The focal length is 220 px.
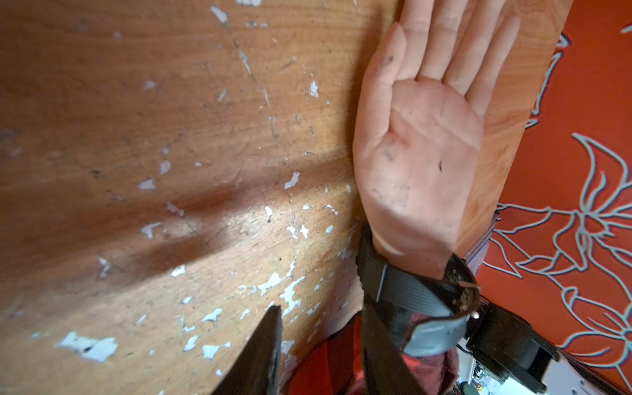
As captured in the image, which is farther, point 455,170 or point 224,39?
point 455,170

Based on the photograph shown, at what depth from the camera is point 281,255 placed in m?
0.133

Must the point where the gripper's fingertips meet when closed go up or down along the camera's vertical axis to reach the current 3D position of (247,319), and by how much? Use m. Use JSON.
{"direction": "down", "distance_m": 0.022}

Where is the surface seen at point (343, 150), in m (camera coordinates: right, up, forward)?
(0.015, 0.023, 0.137)

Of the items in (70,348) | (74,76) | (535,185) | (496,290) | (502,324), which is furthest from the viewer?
(496,290)

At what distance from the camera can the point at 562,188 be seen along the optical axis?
47.2 cm

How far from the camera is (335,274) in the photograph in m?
0.177

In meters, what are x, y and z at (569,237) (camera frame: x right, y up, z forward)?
(0.548, -0.096, 0.484)

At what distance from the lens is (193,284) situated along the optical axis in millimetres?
104

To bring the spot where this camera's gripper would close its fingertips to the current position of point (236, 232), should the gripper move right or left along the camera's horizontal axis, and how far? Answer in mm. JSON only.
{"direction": "left", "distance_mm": 41}

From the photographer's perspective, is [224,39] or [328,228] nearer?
[224,39]

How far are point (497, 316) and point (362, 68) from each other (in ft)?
1.412

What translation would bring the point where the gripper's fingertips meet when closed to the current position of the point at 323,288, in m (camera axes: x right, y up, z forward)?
(0.003, -0.021, 0.078)

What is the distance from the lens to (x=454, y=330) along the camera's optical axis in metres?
0.149

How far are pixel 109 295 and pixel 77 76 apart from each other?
7.2 cm

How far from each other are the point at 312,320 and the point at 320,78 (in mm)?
165

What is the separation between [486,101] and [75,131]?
21.5 cm

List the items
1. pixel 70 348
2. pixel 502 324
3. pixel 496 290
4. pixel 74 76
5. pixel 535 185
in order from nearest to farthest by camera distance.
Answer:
pixel 74 76 → pixel 70 348 → pixel 502 324 → pixel 535 185 → pixel 496 290

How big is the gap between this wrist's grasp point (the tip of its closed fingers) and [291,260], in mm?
49

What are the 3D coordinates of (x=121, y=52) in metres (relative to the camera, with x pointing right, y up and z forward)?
(-0.058, 0.038, 0.065)

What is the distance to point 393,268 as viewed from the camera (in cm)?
14.4

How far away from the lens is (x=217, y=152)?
9.1 centimetres

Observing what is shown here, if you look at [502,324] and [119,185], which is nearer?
[119,185]

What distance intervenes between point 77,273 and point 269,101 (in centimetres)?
9.0

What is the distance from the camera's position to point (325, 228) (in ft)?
0.494

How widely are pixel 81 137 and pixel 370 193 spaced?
4.90 inches

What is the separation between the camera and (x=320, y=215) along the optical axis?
14.3 cm
